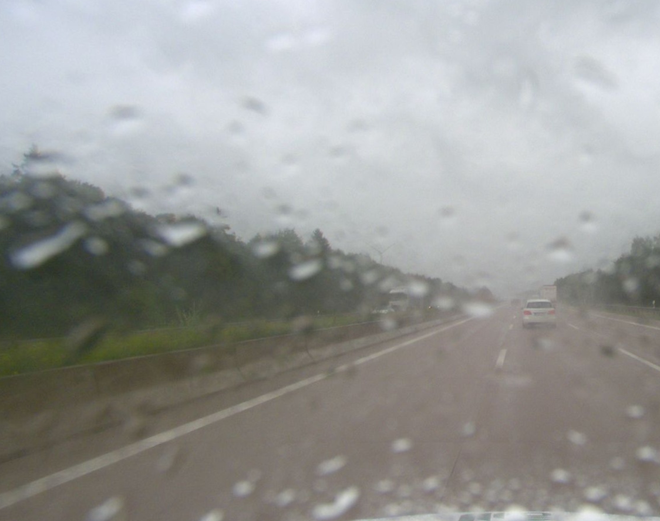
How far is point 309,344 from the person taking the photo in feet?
49.3

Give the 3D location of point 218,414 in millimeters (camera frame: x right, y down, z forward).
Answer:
(-1378, 2080, 8371)

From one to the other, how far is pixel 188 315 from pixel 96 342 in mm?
2355

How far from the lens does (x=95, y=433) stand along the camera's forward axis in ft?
25.4

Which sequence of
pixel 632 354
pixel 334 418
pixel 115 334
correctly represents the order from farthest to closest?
pixel 632 354
pixel 115 334
pixel 334 418

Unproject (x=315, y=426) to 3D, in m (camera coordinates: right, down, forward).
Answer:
(-0.11, 2.03, 7.31)

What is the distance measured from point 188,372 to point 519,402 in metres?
5.47

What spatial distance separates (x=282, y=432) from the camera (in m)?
6.97

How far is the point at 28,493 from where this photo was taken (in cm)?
551

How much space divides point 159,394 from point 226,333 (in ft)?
8.84

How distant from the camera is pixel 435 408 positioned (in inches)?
307

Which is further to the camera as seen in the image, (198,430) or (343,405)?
(343,405)

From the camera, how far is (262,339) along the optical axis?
12909 millimetres

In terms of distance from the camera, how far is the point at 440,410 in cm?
768

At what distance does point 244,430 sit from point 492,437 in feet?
9.86

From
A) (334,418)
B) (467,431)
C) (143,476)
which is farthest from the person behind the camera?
(334,418)

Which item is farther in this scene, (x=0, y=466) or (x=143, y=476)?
(x=0, y=466)

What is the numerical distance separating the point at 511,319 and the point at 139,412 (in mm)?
21230

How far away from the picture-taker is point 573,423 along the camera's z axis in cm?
625

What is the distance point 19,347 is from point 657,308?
41.6 m

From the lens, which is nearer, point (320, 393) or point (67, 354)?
point (67, 354)

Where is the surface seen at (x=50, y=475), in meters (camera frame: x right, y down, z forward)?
(-2.41, 1.97, 6.09)

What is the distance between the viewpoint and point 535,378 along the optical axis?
9829 millimetres
